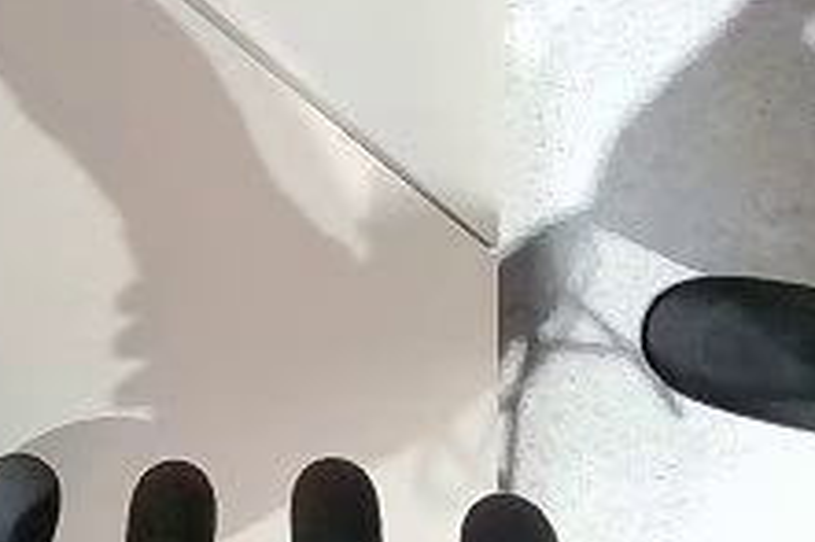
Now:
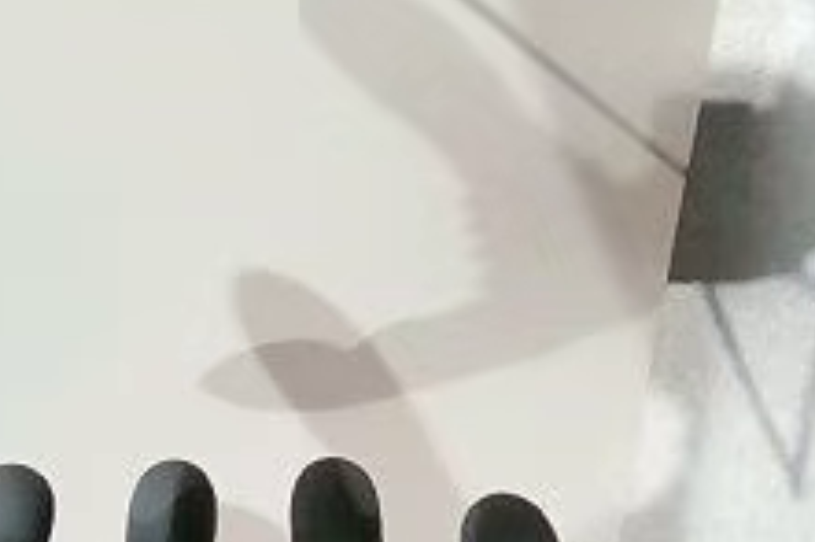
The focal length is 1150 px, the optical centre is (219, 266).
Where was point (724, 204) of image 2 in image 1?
[532, 277]
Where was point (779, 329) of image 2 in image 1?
[602, 397]
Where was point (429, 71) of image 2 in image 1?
[267, 173]
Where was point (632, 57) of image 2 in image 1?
[439, 140]
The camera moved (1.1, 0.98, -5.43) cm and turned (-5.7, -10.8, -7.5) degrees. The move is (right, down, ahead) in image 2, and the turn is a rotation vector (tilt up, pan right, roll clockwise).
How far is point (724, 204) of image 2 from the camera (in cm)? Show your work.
In image 1: (532, 277)
Lens distortion: too large to triangulate
Depth by eye ≈ 62.2 cm
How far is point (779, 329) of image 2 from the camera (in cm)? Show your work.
In image 1: (602, 397)
Lens distortion: too large to triangulate
Depth by eye ≈ 61.0 cm
